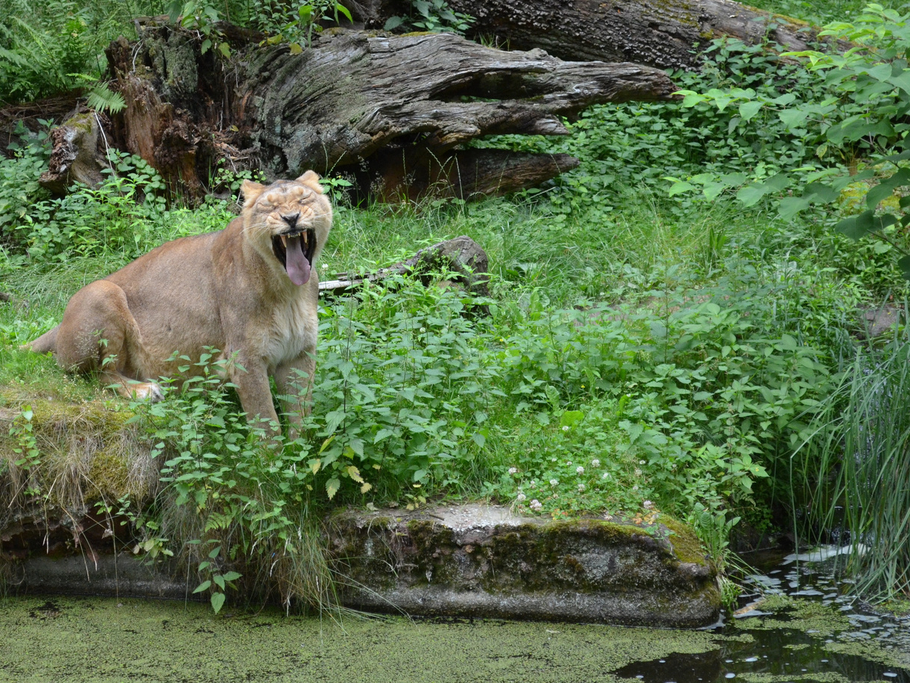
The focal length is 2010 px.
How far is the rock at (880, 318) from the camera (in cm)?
1253.1
